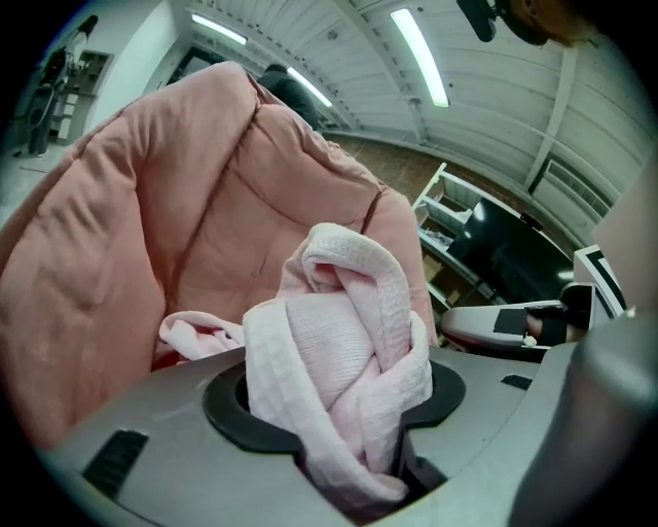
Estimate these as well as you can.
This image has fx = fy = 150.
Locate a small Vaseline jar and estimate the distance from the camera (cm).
I can't see the small Vaseline jar here.
